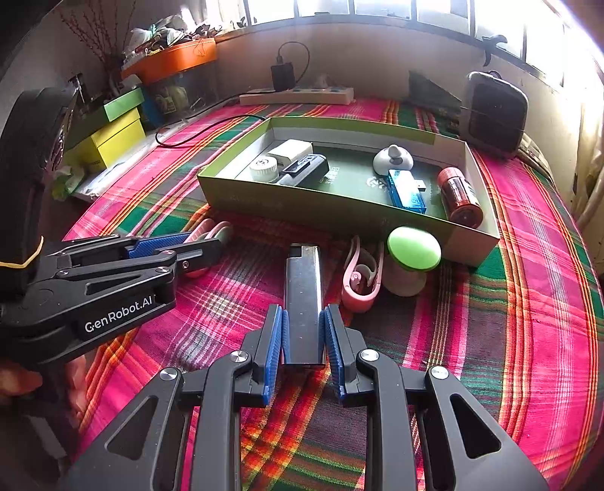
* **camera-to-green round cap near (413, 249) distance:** 11.9 cm
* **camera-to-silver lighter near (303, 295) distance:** 12.6 cm
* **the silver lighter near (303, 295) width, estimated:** 2.0 cm
